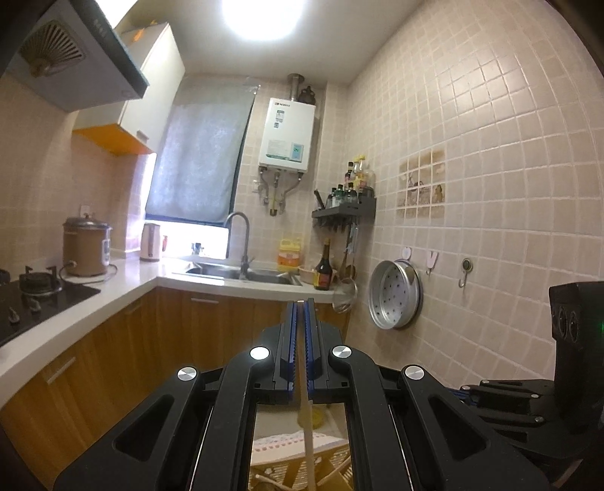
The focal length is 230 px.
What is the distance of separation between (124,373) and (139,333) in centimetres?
21.5

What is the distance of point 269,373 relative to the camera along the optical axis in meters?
0.07

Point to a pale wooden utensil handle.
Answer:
[305,412]

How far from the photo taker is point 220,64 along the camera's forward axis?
1.29 meters

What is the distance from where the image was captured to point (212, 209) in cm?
154.8

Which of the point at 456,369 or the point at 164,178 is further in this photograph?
the point at 164,178

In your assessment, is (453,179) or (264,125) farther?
(264,125)

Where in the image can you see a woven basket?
(332, 470)

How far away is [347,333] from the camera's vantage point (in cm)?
122.8

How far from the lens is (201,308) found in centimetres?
104.7

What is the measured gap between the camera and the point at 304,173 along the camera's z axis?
1640mm

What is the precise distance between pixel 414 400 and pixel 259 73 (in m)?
2.06

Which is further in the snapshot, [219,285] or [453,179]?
[219,285]

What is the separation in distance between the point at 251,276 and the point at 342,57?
161.8 cm

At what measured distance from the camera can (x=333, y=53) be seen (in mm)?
1161

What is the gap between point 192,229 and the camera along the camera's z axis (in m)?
1.58

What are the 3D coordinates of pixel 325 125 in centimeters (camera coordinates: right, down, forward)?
(16.9, -90.3, 151.5)

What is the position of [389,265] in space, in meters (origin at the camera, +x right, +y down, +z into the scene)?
(0.340, 0.062, 0.874)

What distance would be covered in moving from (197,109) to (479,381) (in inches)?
85.31
